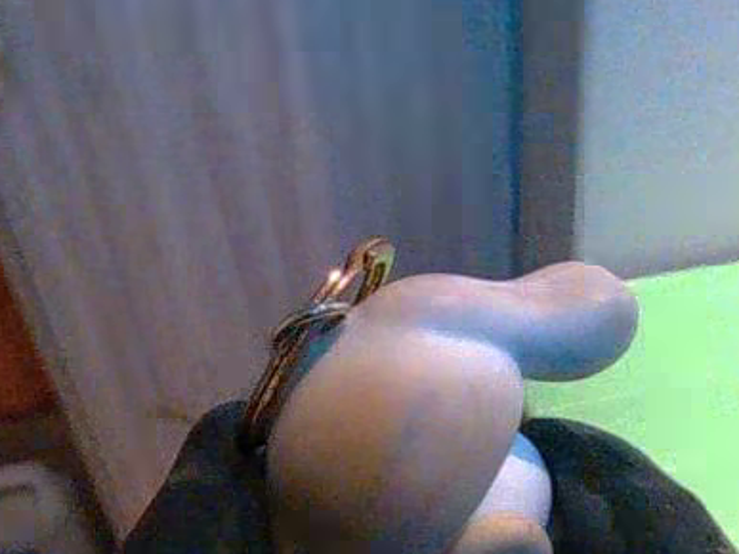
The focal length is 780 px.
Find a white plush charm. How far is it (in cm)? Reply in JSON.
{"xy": [405, 474], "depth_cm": 7.4}
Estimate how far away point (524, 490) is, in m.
0.080
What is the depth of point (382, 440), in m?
0.074
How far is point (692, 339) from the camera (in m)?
0.589
